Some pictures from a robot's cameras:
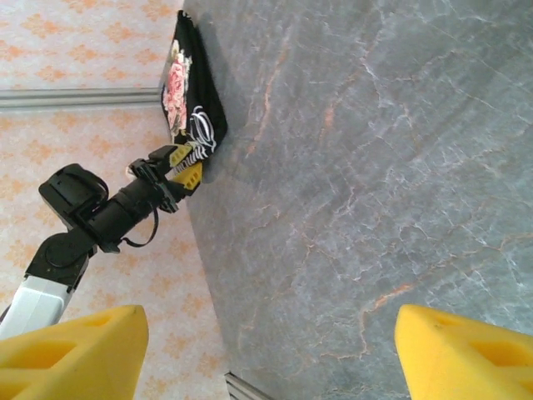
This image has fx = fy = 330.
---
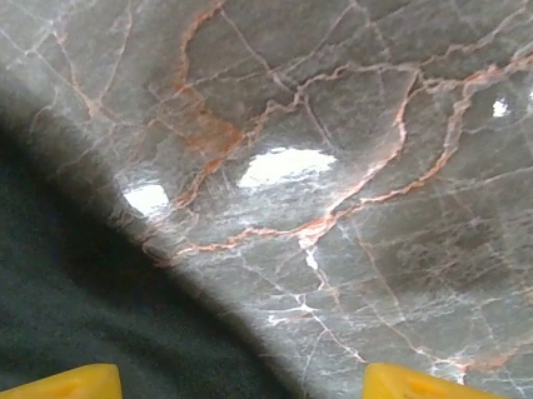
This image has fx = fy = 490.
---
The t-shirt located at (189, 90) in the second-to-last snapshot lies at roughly 51 centimetres from the camera.
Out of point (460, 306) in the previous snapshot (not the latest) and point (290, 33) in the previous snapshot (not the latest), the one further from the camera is point (290, 33) in the previous snapshot (not the latest).
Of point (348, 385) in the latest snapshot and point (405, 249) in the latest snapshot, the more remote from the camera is point (348, 385) in the latest snapshot.
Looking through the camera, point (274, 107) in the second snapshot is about 9 centimetres away.
